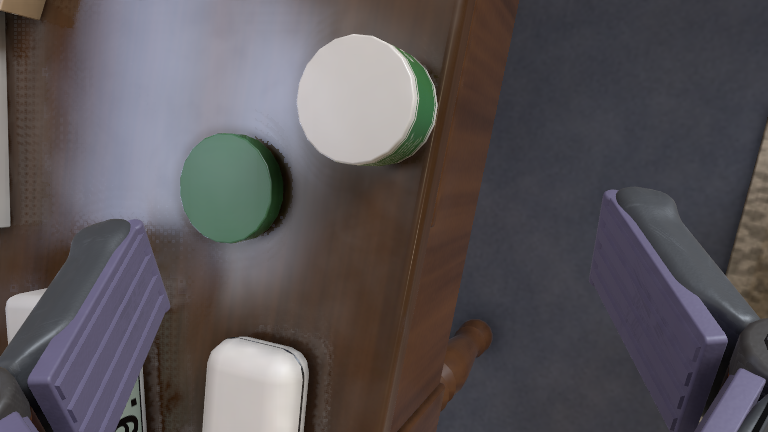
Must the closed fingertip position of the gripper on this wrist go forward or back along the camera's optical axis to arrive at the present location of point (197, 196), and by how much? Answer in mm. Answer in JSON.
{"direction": "forward", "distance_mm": 236}

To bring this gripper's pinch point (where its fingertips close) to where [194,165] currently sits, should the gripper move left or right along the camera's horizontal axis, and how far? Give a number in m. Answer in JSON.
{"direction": "left", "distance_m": 0.113}

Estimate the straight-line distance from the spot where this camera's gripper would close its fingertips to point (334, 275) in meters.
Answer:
0.225

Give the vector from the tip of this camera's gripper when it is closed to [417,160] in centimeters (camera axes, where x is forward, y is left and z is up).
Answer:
(19.9, -2.0, 3.7)

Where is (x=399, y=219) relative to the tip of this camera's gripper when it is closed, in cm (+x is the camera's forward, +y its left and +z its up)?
(20.5, -1.0, 0.5)

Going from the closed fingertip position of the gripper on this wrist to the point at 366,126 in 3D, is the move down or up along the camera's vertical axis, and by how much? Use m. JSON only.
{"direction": "up", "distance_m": 0.051}

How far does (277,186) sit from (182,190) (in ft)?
0.208

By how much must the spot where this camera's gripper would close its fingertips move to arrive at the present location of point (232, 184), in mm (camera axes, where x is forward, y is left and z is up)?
(226, 88, 26)

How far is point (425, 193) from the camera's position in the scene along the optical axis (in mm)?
337

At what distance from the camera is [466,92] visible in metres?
0.460

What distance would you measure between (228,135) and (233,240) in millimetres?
62

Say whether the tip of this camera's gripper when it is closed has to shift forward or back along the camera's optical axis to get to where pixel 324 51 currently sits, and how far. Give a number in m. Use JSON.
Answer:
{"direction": "forward", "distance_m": 0.171}

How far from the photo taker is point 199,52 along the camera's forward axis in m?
0.382

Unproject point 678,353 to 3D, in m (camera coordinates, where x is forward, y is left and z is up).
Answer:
(0.100, -0.048, -0.022)

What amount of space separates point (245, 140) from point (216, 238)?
6.2cm

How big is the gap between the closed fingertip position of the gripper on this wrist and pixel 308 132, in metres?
0.187

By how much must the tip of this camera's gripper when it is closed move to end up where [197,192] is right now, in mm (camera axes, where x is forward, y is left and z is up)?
(236, 111, 21)

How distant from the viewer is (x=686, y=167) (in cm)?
79.0

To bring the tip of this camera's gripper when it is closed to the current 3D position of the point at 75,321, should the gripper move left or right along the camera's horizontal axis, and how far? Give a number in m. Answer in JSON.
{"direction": "left", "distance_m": 0.050}

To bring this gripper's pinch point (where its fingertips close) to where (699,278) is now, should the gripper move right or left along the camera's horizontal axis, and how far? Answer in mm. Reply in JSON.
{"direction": "right", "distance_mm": 54}
